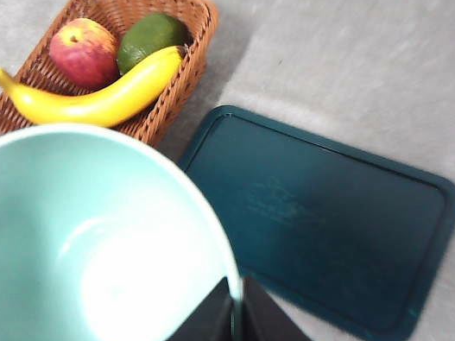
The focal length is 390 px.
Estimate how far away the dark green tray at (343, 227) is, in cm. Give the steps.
Real span ≈ 24.8 cm
Edge pixels: (188, 175), (435, 271)
Apparent span = √((435 - 188)² + (271 - 175)²) = 265 px
Distance = focal length × real span / apparent span = 390 × 24.8 / 265 = 36.5 cm
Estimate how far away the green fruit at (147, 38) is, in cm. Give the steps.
Real span ≈ 7.4 cm
Edge pixels: (118, 53), (180, 22)
Apparent span = √((180 - 118)² + (53 - 22)²) = 69 px
Distance = focal length × real span / apparent span = 390 × 7.4 / 69 = 41.8 cm
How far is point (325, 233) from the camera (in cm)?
36.1
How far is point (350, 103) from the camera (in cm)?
40.5
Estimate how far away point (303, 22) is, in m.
0.453
